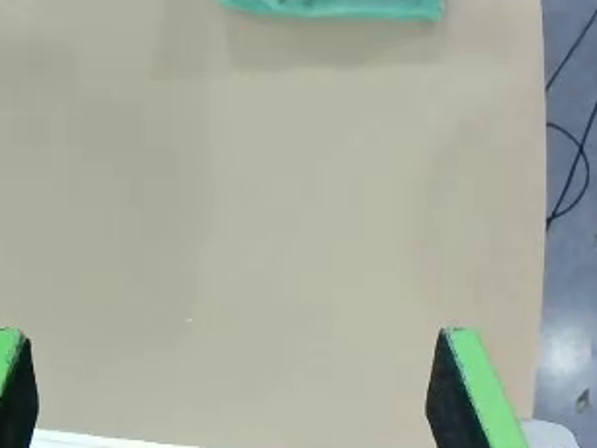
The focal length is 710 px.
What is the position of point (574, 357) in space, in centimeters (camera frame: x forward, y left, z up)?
(139.3, -57.7, -28.2)

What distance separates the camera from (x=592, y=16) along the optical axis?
4.553ft

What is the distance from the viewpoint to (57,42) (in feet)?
1.818

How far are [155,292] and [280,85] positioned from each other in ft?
0.622

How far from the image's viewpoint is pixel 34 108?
556 mm

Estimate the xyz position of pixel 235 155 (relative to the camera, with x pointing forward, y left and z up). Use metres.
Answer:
(0.544, 0.048, 0.053)

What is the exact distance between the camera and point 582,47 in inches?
54.76

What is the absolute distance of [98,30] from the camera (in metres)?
0.552

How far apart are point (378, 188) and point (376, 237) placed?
1.45 inches

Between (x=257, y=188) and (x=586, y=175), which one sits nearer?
(x=257, y=188)

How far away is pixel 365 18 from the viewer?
0.537 meters

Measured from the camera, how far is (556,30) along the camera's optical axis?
1.394 metres

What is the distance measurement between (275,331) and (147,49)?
9.66 inches

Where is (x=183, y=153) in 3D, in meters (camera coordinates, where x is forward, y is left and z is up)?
(0.547, 0.090, 0.055)

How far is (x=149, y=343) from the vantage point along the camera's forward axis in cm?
54.9

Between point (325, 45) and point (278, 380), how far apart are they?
0.858 feet

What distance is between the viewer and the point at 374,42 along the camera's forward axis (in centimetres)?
53.7

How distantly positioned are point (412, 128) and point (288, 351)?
0.194 m

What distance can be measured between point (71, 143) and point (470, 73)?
12.74 inches

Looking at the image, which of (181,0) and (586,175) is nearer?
(181,0)
